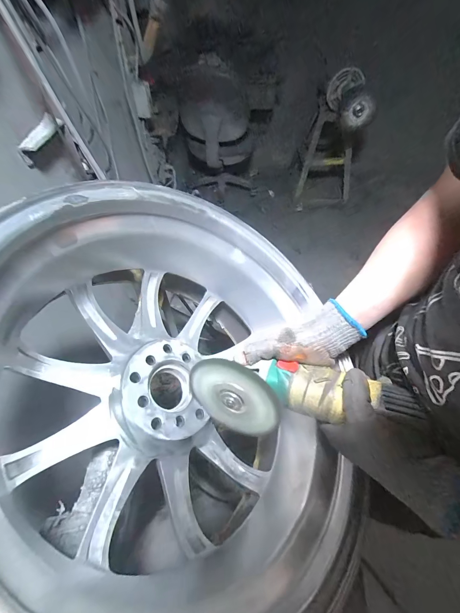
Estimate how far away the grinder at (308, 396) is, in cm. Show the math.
Edge pixels: (194, 396), (417, 402)
Actual span ≈ 29.1 cm
Span in the image = √((417 - 194)² + (402 - 396)²) = 223 px
Focal length ≈ 270 px
Depth = focal length × actual span / span in the image = 270 × 29.1 / 223 = 35.2 cm
